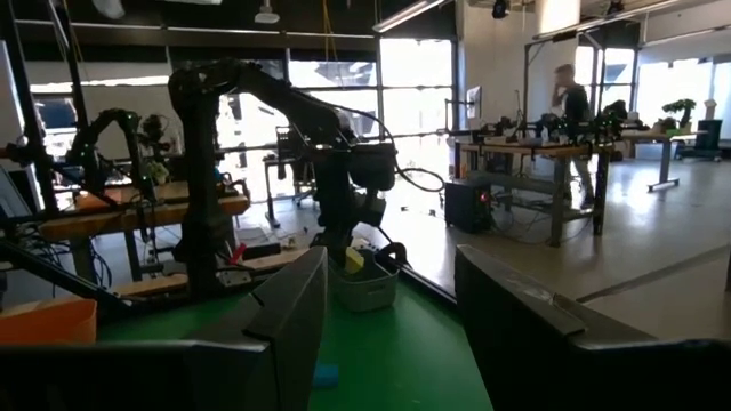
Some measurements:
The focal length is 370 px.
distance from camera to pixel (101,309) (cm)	44
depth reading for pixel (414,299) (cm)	52
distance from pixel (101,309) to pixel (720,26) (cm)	322
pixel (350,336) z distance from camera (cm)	44
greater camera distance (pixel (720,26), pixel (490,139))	pixel (720,26)
